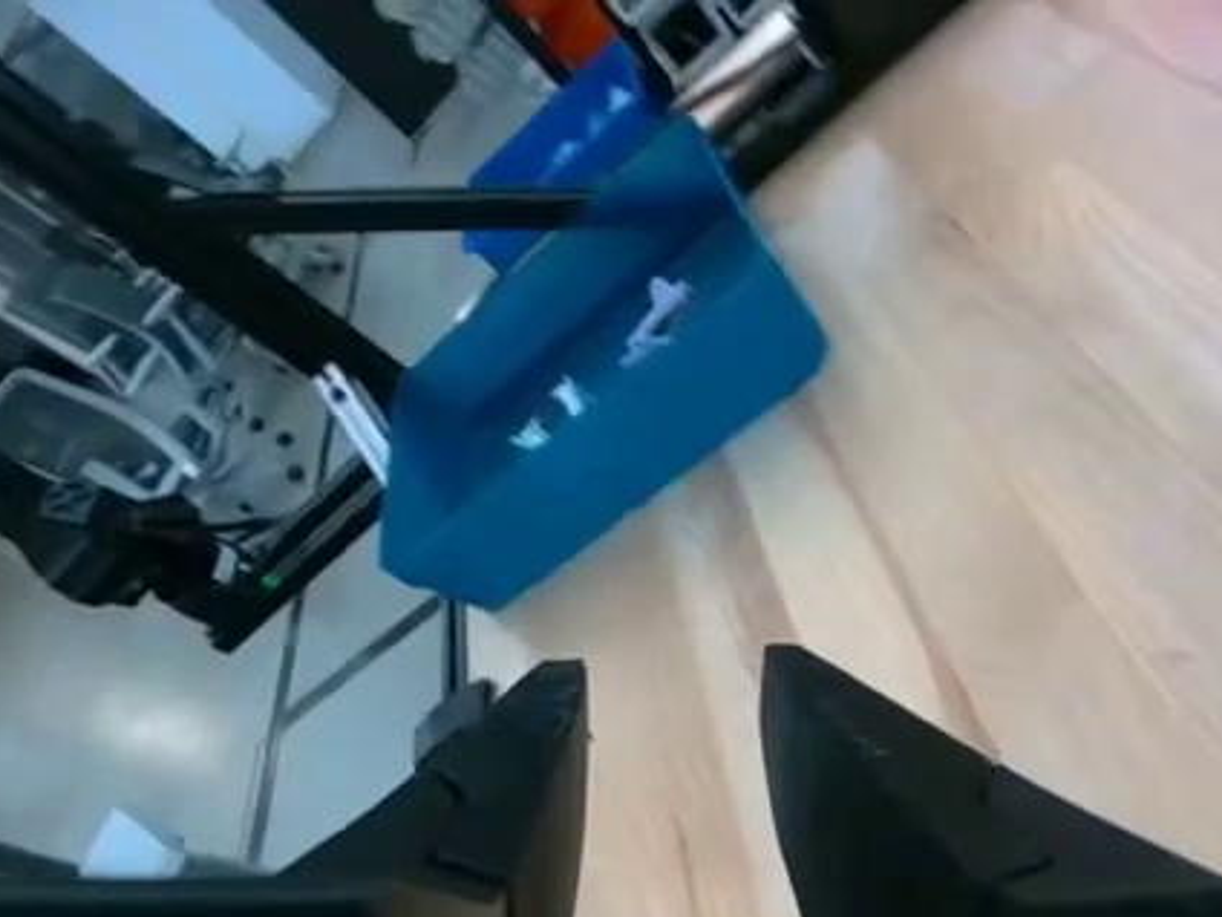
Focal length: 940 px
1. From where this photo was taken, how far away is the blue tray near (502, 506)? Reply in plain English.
From the viewpoint of this photo, the blue tray near (502, 506) is 46.3 centimetres away.
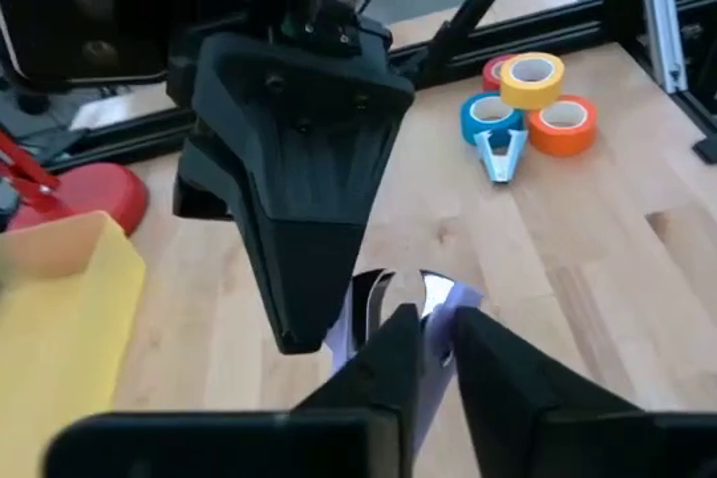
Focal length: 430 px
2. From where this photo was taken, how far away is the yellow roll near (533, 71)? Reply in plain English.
From the viewpoint of this photo, the yellow roll near (533, 71) is 43.3 centimetres away.
